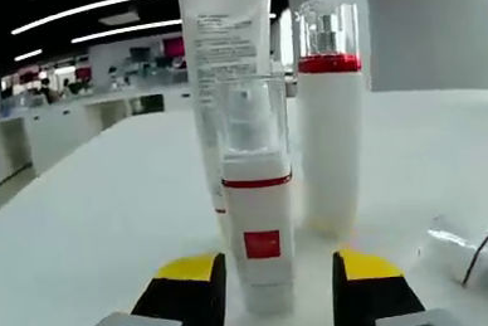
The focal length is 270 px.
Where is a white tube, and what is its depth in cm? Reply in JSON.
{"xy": [224, 9], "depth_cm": 14.8}
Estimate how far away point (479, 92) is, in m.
1.003
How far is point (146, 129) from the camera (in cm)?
61.1
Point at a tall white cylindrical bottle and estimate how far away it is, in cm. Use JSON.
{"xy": [330, 66], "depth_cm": 16.1}
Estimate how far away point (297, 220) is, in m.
0.213
